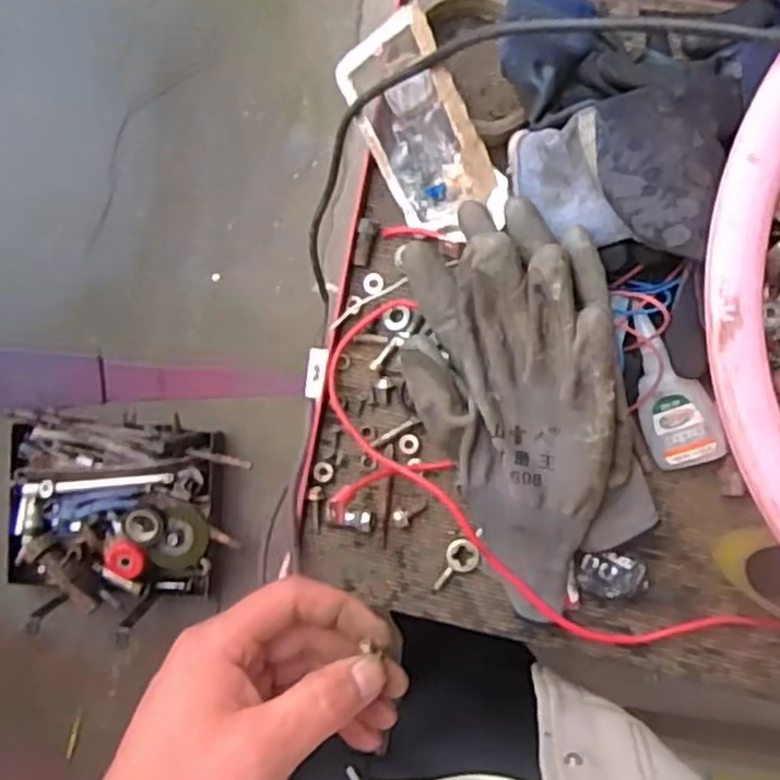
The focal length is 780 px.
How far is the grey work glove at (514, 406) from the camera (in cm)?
41.8
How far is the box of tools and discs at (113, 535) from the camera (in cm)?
124.1
